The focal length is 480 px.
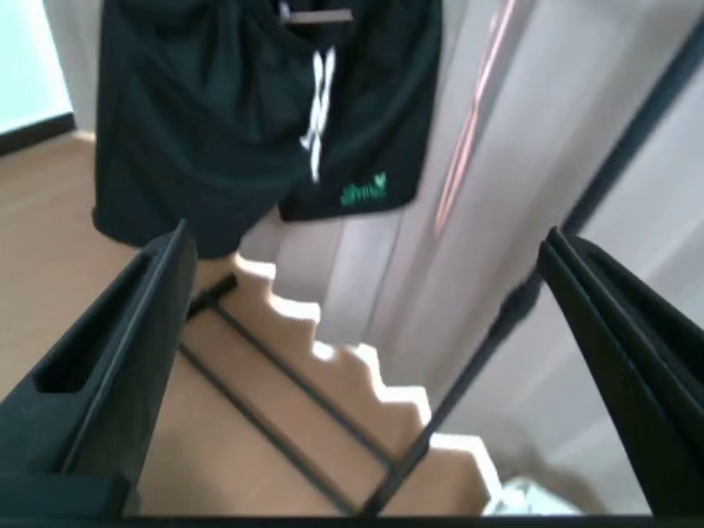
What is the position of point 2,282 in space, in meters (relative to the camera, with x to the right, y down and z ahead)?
(-1.085, 0.057, 1.403)

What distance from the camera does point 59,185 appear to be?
67.87 inches

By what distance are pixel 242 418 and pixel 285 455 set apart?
156 millimetres

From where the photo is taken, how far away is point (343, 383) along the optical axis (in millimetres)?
1428

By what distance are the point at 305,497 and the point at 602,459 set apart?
703 mm

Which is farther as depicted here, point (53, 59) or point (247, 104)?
point (53, 59)

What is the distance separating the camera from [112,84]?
1.857 feet

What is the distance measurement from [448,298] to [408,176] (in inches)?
12.63

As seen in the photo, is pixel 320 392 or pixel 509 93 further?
pixel 320 392

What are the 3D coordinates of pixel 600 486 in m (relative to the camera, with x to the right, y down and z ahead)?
(0.565, 0.506, 1.071)

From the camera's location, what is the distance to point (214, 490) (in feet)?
3.776

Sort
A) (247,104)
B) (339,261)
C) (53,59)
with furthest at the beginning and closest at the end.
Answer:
(53,59), (339,261), (247,104)

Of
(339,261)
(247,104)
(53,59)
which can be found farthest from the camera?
(53,59)

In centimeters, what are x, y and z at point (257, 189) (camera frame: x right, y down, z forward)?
(-14.9, -11.6, 73.6)

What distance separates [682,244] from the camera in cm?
68.6

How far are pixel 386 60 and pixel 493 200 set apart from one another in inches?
13.23

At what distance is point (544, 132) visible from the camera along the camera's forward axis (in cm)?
75.4

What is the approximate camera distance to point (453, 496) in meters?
1.277

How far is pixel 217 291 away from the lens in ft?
5.028

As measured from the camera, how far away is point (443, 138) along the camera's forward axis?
2.924 feet

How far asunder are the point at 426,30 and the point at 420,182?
332mm

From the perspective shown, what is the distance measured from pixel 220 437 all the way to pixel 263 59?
3.288 feet

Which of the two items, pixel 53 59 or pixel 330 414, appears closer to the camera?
pixel 330 414
